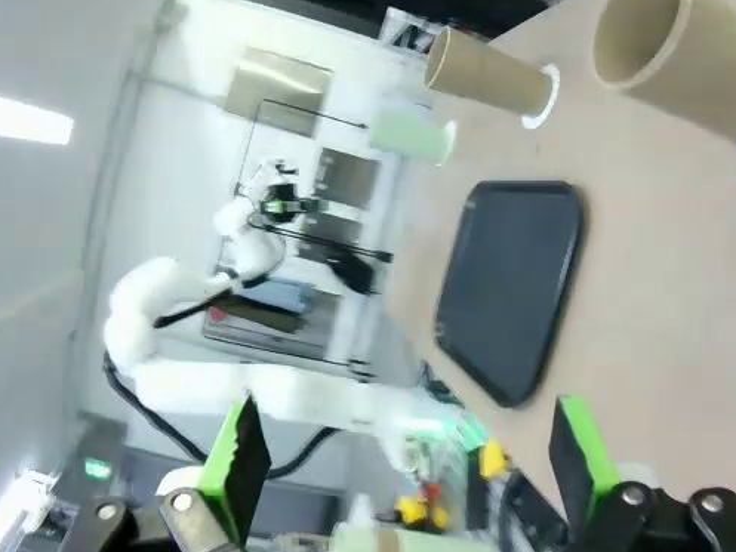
If I'm looking through this camera, how far away is the spot at pixel column 205, row 265? Report lengths in inches.
165.1 in
Which has the larger depth value, the spot at pixel column 145, row 21 or the spot at pixel column 243, row 210?
The spot at pixel column 145, row 21
So how far away from us is the spot at pixel column 296, row 370 in this picture? Report lengths in inches.
40.7 in
Distance of the spot at pixel column 557, row 352 relative to the spot at pixel column 566, row 157? Report lengths in inches.
8.9 in
Camera-wise, the spot at pixel column 557, row 352 or the spot at pixel column 480, row 270, which is closer?
The spot at pixel column 557, row 352
how far away is the spot at pixel column 566, row 157 from the camera in this shot
Report lengths in inches.
22.9 in
